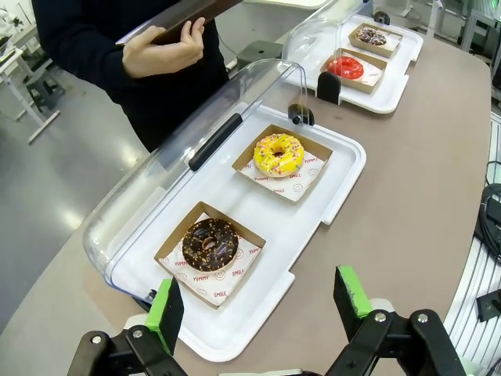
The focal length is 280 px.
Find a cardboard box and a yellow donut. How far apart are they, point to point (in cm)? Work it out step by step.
Cardboard box: at (291, 187), depth ≈ 50.7 cm
Yellow donut: at (279, 153), depth ≈ 54.3 cm
Offset in the image plane ≈ 7.0 cm
Depth offset = 54.3 - 50.7 = 3.6 cm
Total distance = √(offset in the image plane² + depth offset²) = √(7.0² + 3.6²) = 7.9 cm
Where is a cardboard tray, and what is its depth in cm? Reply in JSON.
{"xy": [378, 63], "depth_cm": 63.8}
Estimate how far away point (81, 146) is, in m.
2.106
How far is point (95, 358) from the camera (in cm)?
7.4
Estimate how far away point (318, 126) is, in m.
0.548
